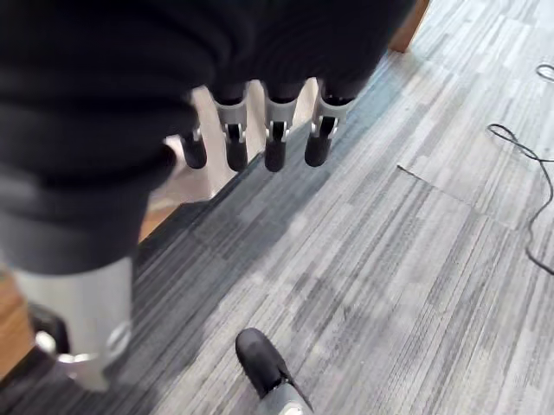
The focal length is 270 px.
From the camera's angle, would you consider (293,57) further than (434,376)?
No

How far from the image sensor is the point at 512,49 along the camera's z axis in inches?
38.58

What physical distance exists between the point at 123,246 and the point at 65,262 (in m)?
0.013

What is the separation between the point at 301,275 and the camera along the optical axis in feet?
2.025

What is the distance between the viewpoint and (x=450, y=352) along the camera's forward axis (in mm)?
547

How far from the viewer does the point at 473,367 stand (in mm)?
534

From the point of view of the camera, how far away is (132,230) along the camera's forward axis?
0.075m

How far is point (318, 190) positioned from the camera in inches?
28.32

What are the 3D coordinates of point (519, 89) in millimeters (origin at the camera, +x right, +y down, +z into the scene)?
(823, -443, 890)

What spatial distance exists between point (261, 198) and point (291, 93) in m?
0.575

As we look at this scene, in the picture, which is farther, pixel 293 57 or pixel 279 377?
pixel 279 377

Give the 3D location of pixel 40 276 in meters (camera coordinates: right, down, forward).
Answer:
(-0.059, 0.014, 0.069)

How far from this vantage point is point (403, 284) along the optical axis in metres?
0.608

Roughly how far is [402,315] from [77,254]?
2.089ft

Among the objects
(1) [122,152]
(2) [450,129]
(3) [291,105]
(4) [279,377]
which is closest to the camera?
(1) [122,152]

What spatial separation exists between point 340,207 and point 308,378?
1.292ft

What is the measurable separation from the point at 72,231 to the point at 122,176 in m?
0.017

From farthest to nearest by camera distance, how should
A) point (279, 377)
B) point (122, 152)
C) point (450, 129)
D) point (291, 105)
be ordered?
point (450, 129) → point (279, 377) → point (291, 105) → point (122, 152)

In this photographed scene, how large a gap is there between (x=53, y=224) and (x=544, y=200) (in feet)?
3.296

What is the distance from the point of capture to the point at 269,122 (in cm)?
15.4

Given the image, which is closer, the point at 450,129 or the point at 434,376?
the point at 434,376

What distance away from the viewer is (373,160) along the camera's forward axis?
0.762m

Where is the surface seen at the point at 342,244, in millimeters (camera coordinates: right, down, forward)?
(172, 51, 651)
